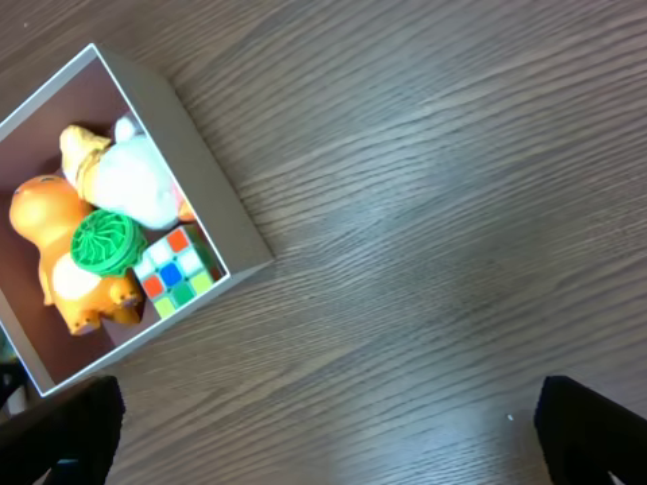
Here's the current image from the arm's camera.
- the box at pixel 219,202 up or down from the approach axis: down
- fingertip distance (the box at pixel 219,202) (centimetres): 27
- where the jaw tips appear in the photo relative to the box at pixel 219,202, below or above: below
